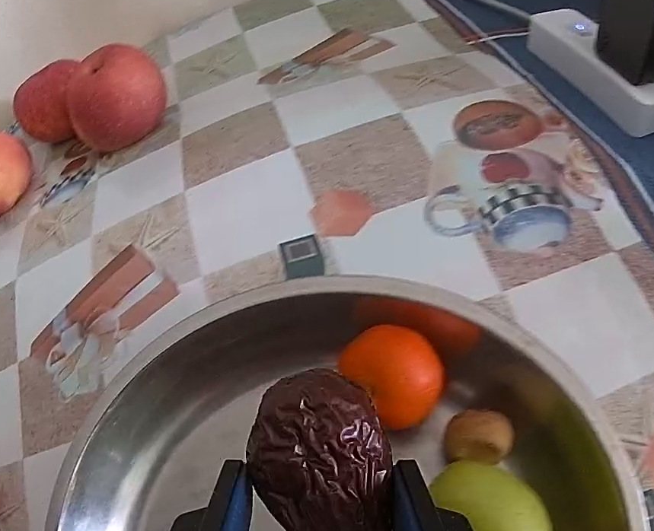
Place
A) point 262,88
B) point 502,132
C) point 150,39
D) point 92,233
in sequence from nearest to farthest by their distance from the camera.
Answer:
1. point 502,132
2. point 92,233
3. point 262,88
4. point 150,39

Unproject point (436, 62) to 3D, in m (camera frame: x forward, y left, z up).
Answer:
(0.306, -0.077, 0.148)

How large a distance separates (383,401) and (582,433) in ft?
0.25

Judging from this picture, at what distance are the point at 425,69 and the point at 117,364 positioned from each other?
0.879ft

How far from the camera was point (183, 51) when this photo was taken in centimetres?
38.7

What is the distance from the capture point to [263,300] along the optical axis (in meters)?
0.19

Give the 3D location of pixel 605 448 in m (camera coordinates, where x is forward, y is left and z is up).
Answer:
(0.133, -0.098, -0.059)

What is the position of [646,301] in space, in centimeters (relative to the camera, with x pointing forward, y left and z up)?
(18.8, -15.5, -1.0)

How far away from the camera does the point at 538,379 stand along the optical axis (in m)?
0.16

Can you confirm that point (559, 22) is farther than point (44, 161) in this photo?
No

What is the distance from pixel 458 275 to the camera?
0.22 m

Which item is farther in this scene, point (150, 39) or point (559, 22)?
point (150, 39)

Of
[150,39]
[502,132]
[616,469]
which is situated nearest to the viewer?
[616,469]

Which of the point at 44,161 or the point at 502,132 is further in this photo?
the point at 44,161

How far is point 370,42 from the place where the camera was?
0.34 m

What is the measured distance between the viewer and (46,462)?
0.20 metres

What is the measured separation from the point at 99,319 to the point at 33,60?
34.2 centimetres

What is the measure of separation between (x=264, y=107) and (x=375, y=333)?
19.6 centimetres

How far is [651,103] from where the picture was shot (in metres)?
0.23

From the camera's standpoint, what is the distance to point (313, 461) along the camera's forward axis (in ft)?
0.31

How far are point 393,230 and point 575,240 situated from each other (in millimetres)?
94

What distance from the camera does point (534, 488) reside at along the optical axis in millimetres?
154

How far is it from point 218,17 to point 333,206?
0.28 m
